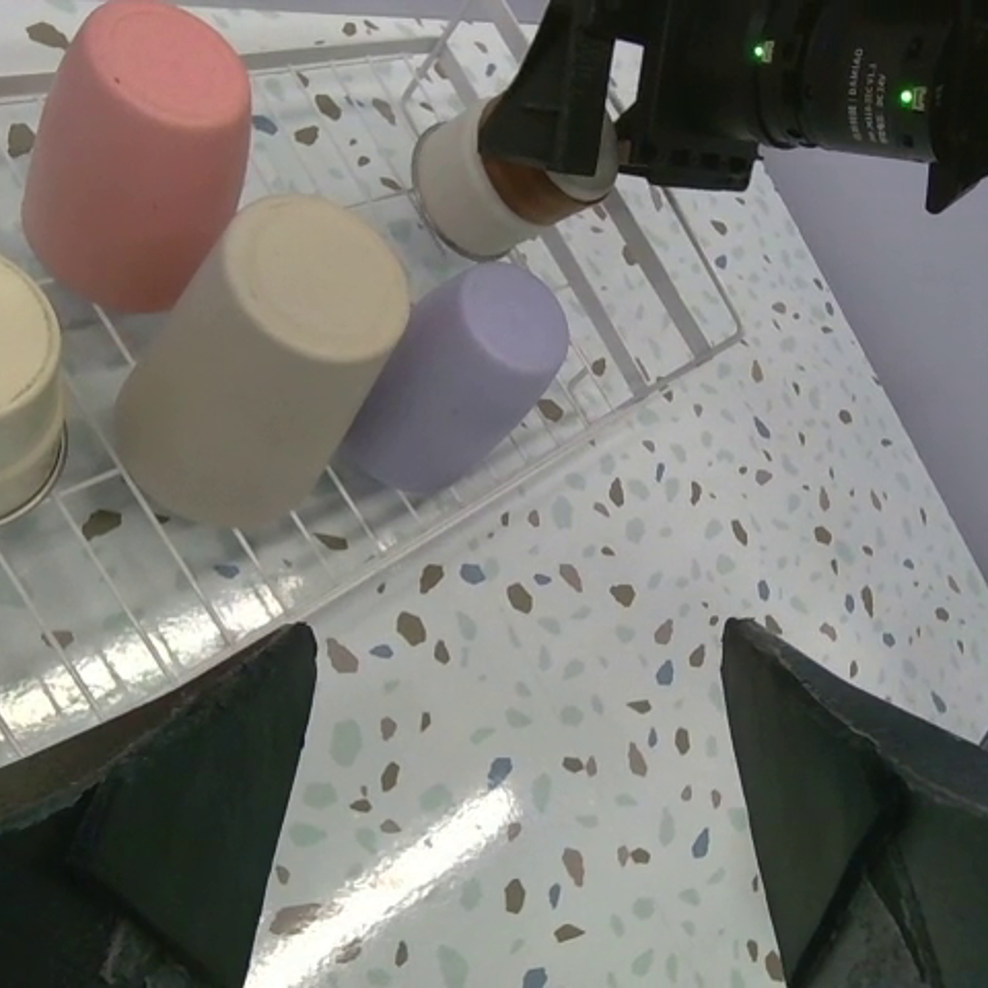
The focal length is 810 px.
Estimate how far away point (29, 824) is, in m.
0.07
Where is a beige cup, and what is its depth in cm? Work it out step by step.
Pixel: (237, 406)
Opposite edges: (176, 307), (350, 421)
Size in pixels = √((350 − 176)² + (421 − 307)²) = 208 px
True size ≈ 6.6 cm
Depth = focal length × true size ÷ size in pixels = 810 × 6.6 ÷ 208 = 25.7 cm
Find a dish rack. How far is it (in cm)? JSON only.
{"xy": [42, 626], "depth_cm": 32.5}
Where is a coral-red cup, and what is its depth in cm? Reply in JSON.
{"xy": [143, 143], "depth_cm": 26.7}
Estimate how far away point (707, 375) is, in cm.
63.0
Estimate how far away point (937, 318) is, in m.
0.77
